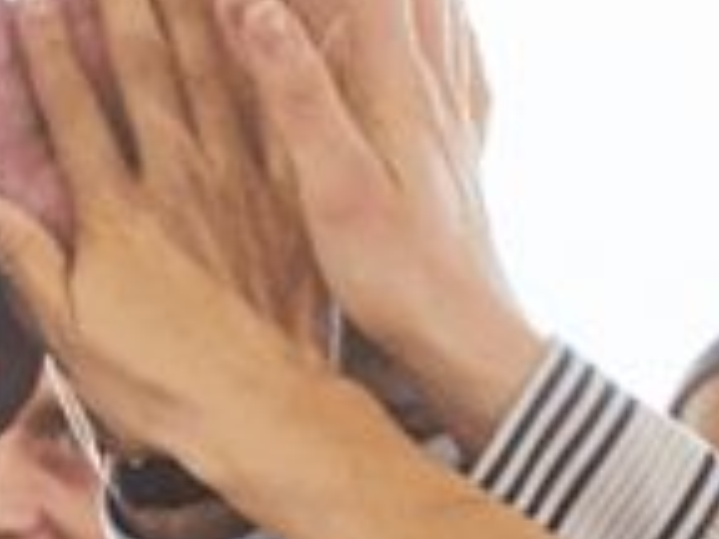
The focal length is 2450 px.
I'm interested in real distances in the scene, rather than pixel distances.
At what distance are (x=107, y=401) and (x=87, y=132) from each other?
0.16m

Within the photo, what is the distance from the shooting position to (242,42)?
57.3 inches

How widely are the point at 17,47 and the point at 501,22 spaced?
0.94 feet

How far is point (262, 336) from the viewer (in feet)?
4.74

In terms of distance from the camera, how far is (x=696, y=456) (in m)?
1.46

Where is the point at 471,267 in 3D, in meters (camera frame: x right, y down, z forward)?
(0.06, 0.00, 1.46)

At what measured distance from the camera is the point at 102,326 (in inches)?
56.5

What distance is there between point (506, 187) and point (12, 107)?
0.29 metres

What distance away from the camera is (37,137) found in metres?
1.45

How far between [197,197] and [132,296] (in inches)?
2.8

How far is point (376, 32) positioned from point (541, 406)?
237mm

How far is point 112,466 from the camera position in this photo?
1.44m

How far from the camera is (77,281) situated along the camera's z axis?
4.73 feet

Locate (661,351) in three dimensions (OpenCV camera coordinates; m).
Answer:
(0.17, 0.05, 1.49)

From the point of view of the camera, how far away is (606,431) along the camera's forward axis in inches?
56.8

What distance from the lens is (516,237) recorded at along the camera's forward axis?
148cm

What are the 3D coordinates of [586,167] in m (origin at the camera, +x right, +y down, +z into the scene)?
(0.13, -0.06, 1.50)

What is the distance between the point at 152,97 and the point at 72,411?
19 cm
